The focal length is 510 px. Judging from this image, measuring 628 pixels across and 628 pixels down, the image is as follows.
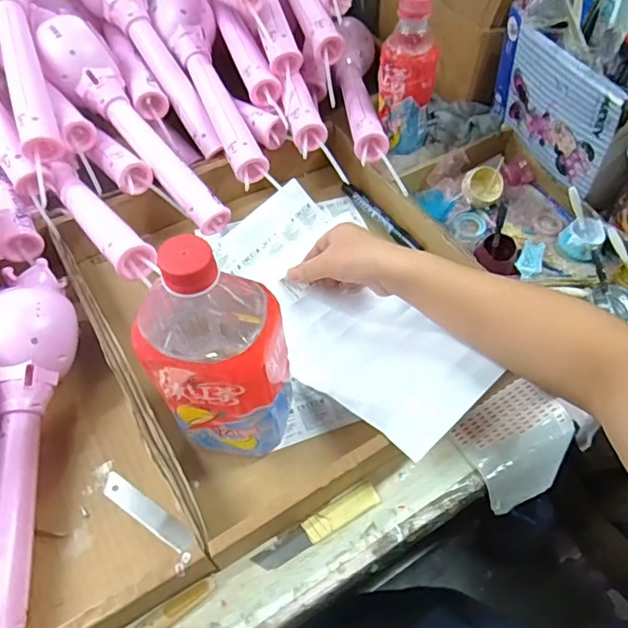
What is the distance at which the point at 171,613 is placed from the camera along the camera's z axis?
372 millimetres

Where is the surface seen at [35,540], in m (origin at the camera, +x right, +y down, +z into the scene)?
(-0.213, 0.174, 0.398)

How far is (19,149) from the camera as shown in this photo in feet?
1.672

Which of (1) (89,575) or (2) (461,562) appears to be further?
(2) (461,562)

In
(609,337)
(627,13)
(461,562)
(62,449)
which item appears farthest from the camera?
(461,562)

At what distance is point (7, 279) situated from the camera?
47.3cm

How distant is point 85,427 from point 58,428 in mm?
21

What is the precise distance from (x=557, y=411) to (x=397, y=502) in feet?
0.583

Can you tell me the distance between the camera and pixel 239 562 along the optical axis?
0.399 metres

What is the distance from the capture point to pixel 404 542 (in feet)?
1.358

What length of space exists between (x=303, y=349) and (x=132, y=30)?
421mm

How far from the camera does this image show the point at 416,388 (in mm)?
432

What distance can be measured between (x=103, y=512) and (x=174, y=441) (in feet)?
0.247

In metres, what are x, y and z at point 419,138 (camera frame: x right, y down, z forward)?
(0.123, -0.204, 0.600)

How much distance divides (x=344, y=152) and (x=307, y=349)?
272 mm

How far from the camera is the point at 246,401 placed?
1.134 ft

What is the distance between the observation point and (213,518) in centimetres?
41.3

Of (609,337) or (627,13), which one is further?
(627,13)

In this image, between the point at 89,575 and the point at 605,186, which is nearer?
the point at 89,575

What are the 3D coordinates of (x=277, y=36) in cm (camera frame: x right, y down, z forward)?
(-3.8, -29.9, 56.8)

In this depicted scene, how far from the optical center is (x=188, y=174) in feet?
1.795

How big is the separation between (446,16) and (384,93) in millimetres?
164

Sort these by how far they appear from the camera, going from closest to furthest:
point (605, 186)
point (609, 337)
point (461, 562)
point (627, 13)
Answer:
point (609, 337) < point (627, 13) < point (605, 186) < point (461, 562)
